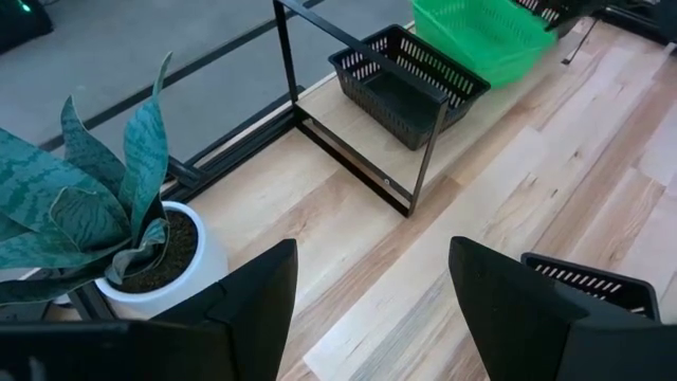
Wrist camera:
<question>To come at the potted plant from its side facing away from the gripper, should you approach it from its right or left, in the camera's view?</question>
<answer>left</answer>
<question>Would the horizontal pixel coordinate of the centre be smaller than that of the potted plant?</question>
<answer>no</answer>
